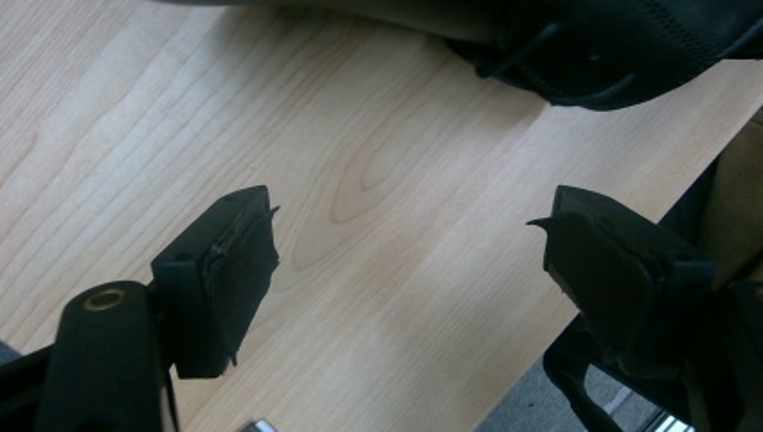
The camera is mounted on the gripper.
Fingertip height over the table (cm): 8.4
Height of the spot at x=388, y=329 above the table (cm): 0.0
